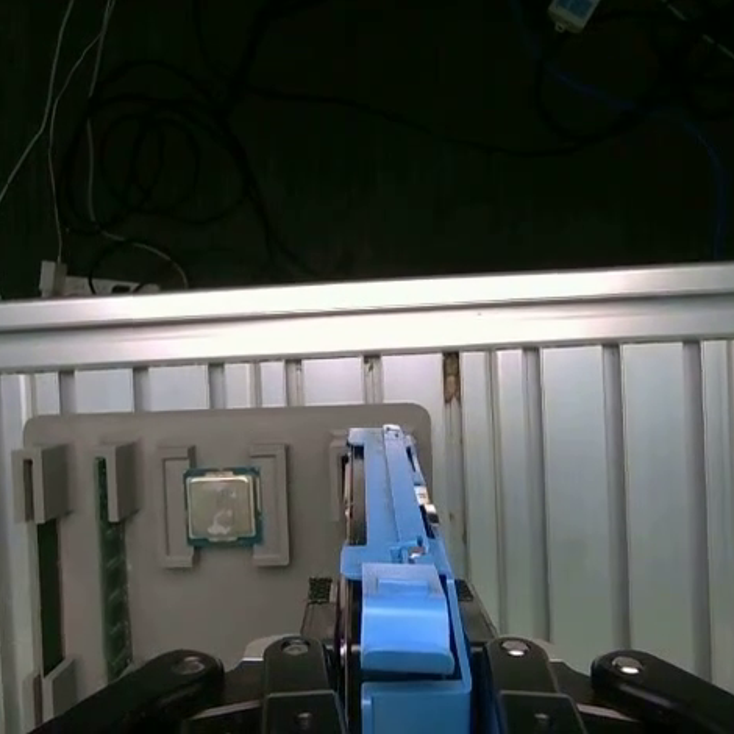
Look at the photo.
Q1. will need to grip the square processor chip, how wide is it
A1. 36 millimeters

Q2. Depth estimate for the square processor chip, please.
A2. 299 millimeters

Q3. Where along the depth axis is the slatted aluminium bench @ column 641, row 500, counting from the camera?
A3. 309 millimeters

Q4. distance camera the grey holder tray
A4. 312 millimeters

